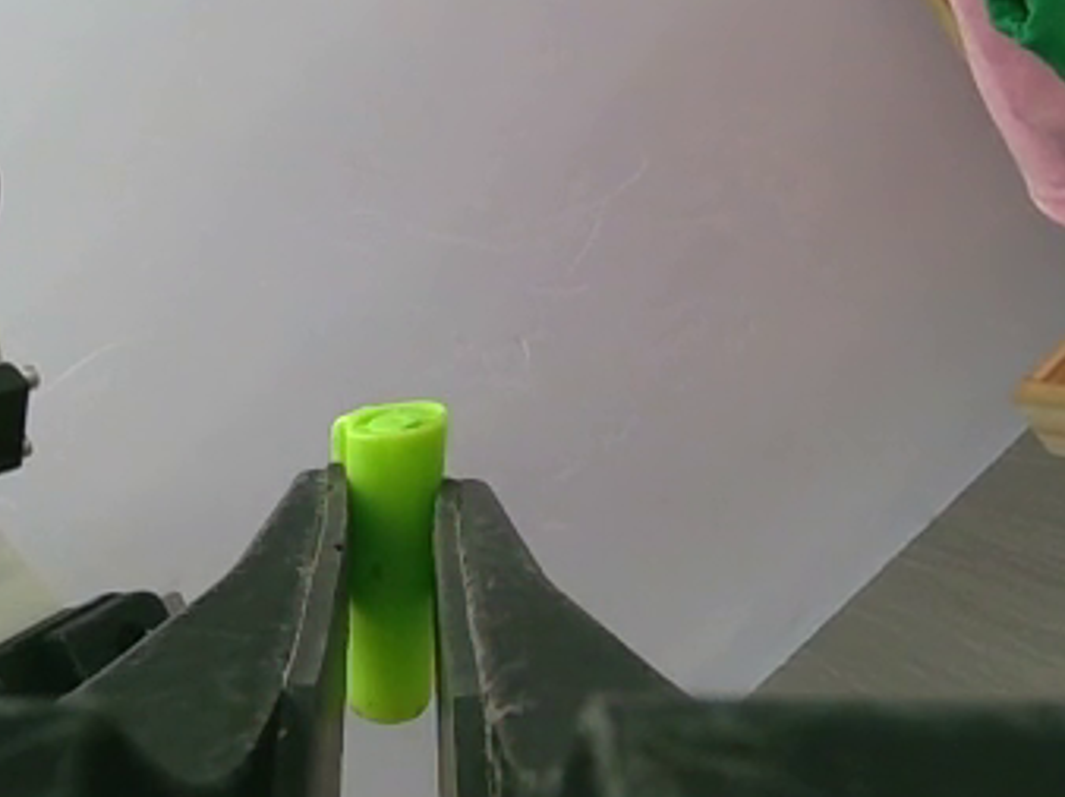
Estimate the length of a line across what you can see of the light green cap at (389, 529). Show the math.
Physical size ≈ 3.9 cm
Edge pixels: (389, 404), (389, 722)
Size in pixels = 722 − 404 = 318 px
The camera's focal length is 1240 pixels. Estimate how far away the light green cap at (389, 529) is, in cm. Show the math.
Depth = focal length × physical size / size in pixels = 1240 × 3.9 / 318 = 15.2 cm
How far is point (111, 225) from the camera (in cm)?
76.8
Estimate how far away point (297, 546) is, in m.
0.116
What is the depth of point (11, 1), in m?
0.746
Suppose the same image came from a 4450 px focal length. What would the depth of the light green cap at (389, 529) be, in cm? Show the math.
Depth = focal length × physical size / size in pixels = 4450 × 3.9 / 318 = 54.6 cm
